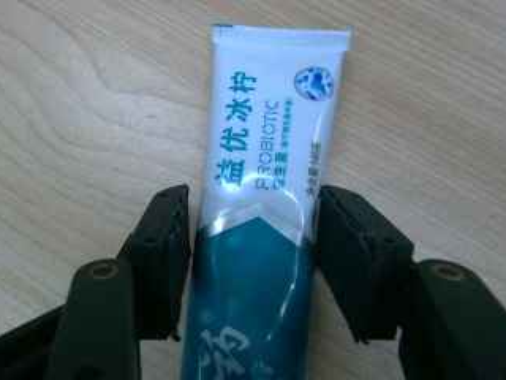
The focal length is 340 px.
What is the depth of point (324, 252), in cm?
8.8
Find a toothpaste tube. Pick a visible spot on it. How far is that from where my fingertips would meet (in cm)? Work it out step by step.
Where the fingertips would meet: at (252, 209), depth ≈ 11.2 cm
Toothpaste tube: at (263, 198), depth ≈ 10.0 cm
Ahead = object depth - fingertip depth = 10.0 - 11.2 = -1.2 cm
Right of the fingertips ≈ 0.2 cm
Down from the fingertips ≈ -0.4 cm
Distance = √(ahead² + right² + down²) = √((-1.2)² + 0.2² + (-0.4)²) = 1.3 cm
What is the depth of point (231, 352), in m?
0.076
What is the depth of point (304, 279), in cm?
8.2
